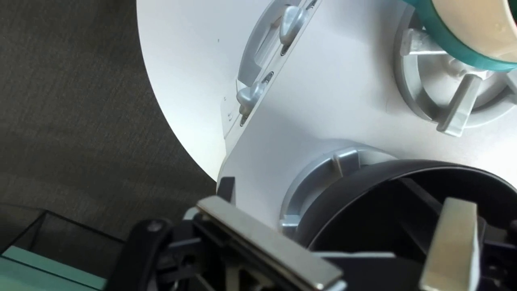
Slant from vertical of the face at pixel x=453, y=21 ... 1 deg
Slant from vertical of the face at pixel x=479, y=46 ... 4 deg
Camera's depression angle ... 73 deg
